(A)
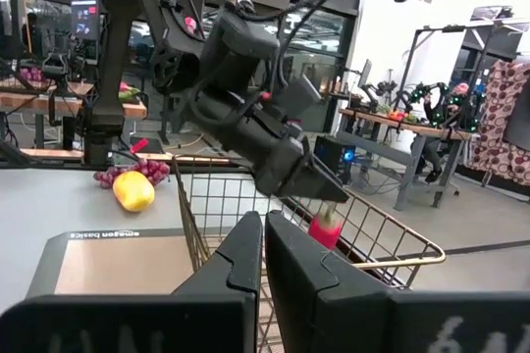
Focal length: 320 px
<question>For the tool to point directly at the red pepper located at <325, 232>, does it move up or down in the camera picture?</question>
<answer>The gripper, to aim squarely at the red pepper located at <325, 232>, must move in the image down.</answer>
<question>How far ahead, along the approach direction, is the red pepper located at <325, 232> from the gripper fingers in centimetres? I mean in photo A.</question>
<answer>The forward distance from the fingertips along the gripper's axis to the red pepper located at <325, 232> is 21.7 cm.</answer>
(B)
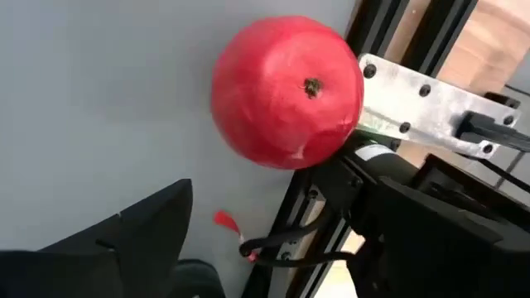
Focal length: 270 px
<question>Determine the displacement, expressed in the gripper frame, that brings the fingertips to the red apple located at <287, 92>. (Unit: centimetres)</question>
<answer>Relative to the jaws and in their own frame, the red apple located at <287, 92> is 0.0 cm left, 3.7 cm up and 1.9 cm forward.</answer>
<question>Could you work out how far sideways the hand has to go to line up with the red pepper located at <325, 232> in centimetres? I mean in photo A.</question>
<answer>The lateral shift required before the jaws line up with the red pepper located at <325, 232> is 8.6 cm right.</answer>
